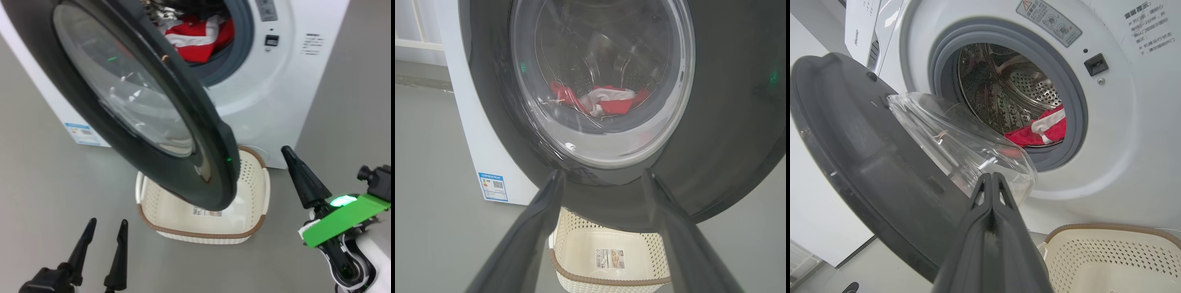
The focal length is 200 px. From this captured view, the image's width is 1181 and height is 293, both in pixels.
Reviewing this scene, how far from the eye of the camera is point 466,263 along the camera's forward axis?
1.673 ft

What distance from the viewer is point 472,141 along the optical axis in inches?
20.40

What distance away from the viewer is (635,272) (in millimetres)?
520

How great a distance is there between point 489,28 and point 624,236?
0.616 metres

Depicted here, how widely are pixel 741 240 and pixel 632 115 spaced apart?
0.620 meters

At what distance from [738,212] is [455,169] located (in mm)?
1140

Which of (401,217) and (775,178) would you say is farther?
(775,178)

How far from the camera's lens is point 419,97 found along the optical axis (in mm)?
1211

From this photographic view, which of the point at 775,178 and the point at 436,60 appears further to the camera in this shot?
the point at 436,60

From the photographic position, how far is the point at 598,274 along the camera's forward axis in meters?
0.511

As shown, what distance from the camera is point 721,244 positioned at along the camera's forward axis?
622mm

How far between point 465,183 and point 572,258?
47.1cm

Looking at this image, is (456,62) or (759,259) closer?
(456,62)

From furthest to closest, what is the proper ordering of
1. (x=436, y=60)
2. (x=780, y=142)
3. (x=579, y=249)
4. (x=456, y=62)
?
1. (x=436, y=60)
2. (x=579, y=249)
3. (x=456, y=62)
4. (x=780, y=142)

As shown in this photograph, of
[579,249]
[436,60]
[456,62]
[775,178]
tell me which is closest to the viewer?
[456,62]

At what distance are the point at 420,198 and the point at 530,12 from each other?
67.4 centimetres

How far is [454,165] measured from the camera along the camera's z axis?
2.607 feet

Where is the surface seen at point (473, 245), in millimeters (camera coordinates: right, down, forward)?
(-326, 278, 550)

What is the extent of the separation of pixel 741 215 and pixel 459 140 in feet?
4.109

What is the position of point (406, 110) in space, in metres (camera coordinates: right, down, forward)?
(-0.966, -0.190, 1.077)

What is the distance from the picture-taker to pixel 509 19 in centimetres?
35.0

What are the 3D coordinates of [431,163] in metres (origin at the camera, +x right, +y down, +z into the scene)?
(-0.616, 0.066, 0.789)

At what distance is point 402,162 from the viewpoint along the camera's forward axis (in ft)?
2.561
